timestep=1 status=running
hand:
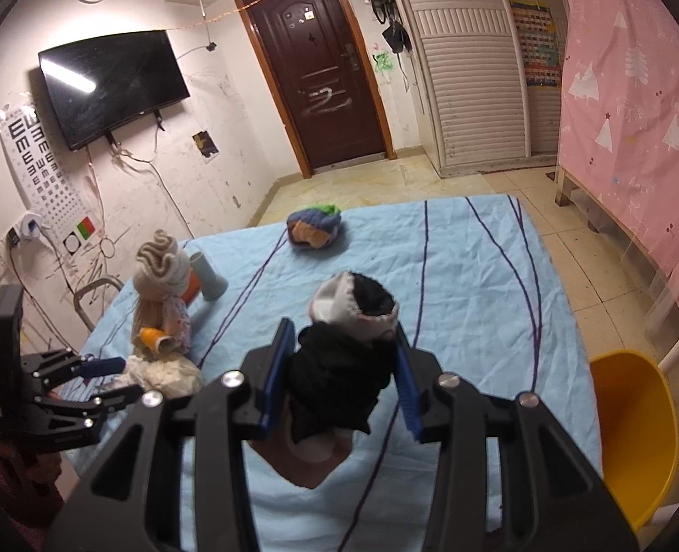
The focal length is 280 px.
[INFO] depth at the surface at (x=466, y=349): 15.7 centimetres.
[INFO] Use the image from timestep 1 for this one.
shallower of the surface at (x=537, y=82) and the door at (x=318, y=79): The surface at (x=537, y=82).
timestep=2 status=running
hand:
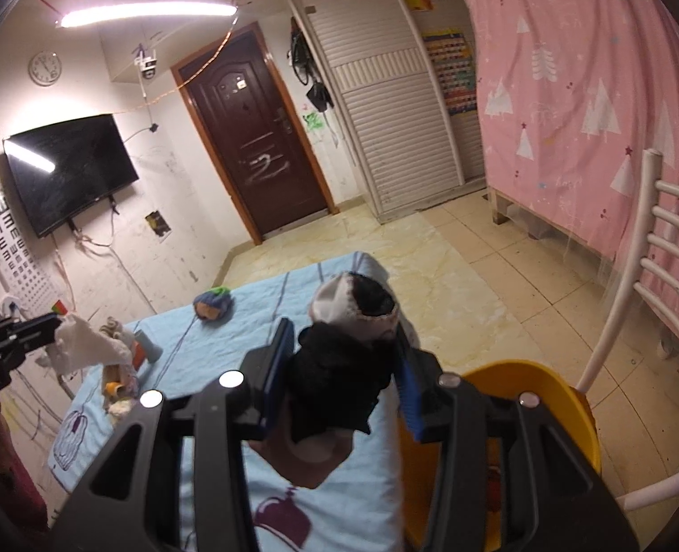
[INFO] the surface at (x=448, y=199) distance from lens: 201.1 centimetres.
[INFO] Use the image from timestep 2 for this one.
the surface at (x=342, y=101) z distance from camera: 157.7 centimetres.
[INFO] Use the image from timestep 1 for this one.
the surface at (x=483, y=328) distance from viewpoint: 16.2 centimetres.
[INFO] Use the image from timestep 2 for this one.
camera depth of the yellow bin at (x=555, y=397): 22.0 centimetres.
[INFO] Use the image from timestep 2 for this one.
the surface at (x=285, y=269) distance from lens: 208.0 centimetres.
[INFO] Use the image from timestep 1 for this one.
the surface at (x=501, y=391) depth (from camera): 12.9 centimetres.
